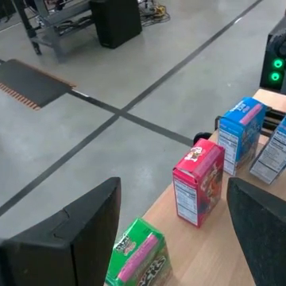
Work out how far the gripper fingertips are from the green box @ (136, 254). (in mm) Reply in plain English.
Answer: roughly 182 mm
